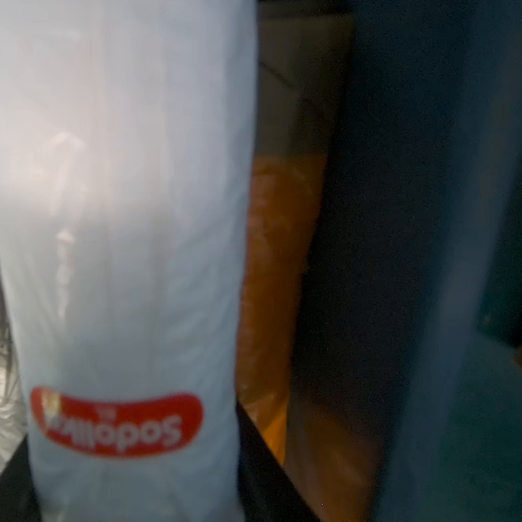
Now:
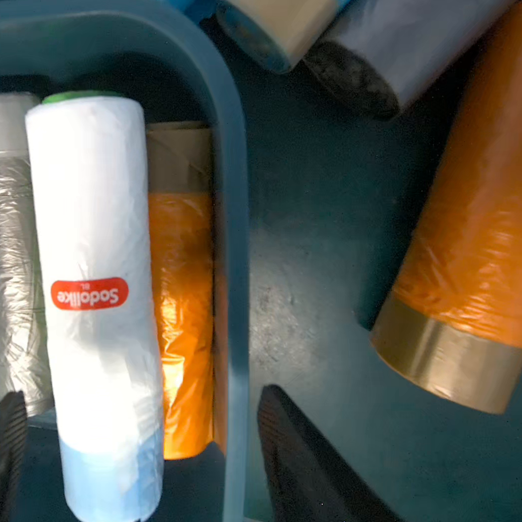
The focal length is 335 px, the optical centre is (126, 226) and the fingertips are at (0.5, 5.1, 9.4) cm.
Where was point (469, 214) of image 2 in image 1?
out of view
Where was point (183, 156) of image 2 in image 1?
[290, 80]
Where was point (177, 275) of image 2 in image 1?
[260, 298]
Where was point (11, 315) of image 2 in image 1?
out of view
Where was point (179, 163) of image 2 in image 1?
[281, 97]
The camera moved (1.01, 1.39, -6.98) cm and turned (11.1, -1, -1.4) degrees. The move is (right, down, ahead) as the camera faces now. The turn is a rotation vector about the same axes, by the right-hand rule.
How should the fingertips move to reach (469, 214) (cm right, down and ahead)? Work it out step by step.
Match in image 1: out of view, so can't triangulate
Depth ≈ 13.4 cm
Right of the camera = (x - centre x) * depth / focal length = (469 - 126) * 13.4 / 335 = 13.7 cm
Down from the camera = (y - centre y) * depth / focal length = (214 - 226) * 13.4 / 335 = -0.5 cm
Offset = (right, down, depth) - fingertips = (13.7, -0.5, 13.4) - (0.5, 5.1, 9.4) = (13.2, -5.6, 4.0) cm
Between the fingers? no
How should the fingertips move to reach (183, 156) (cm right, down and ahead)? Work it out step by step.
Match in image 1: (290, 80)
Lens distortion: small
Without the rotation = (290, 80) rotated by (-11.1, 1, 1.4) degrees = (290, 155)
Parallax in x = 290 - 183 = 107 px
Pixels from centre = 290 - 126 = 164 px
Depth = (focal length * move right - pixels from centre * move ahead) / parallax = (335 * 1.01 - 164 * (-6.98)) / 107 = (338.35 - (-1144.72)) / 107 = 1483.07 / 107 = 13.9 cm
Right of the camera ≈ 2.3 cm
Down from the camera ≈ -2.7 cm
Offset = (right, down, depth) - fingertips = (2.3, -2.7, 13.9) - (0.5, 5.1, 9.4) = (1.8, -7.8, 4.5) cm
Between the fingers? no
